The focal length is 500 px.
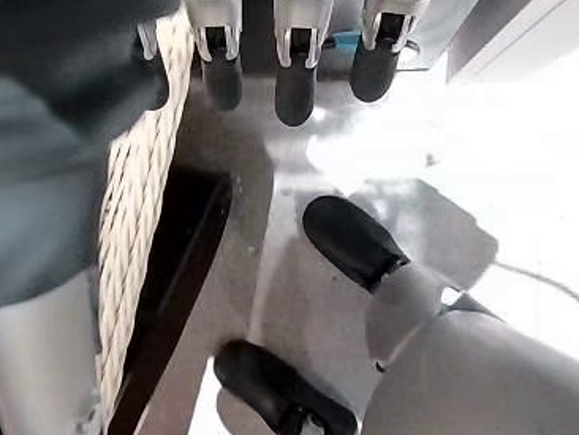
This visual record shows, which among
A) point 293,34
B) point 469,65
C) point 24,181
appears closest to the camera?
point 24,181

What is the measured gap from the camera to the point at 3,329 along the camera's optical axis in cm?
6.1

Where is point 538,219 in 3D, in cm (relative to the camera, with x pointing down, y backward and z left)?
(0.3, -62.3, -28.7)

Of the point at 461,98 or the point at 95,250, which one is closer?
the point at 95,250

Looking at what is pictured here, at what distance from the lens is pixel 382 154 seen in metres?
0.619

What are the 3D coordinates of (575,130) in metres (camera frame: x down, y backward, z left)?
(-0.098, -0.617, -0.321)

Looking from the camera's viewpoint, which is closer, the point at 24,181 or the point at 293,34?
the point at 24,181

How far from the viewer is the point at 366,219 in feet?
1.973

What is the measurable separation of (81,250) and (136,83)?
0.023 metres

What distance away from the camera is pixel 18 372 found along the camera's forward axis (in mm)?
66

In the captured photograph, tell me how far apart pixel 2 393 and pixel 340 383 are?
2.018 feet

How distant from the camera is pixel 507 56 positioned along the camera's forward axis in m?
0.487

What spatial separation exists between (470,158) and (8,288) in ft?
2.017

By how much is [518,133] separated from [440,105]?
0.306 feet

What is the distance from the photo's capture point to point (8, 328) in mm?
61

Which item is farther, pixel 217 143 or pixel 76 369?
pixel 217 143

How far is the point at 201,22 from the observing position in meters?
0.146

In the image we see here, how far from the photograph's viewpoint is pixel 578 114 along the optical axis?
0.616 m

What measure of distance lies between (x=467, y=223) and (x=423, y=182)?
7.1 cm

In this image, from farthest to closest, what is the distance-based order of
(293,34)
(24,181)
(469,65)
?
1. (469,65)
2. (293,34)
3. (24,181)

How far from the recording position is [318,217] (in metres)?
0.605

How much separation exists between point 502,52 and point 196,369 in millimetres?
503

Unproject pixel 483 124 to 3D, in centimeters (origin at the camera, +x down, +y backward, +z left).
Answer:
(-10.7, -61.5, -22.1)
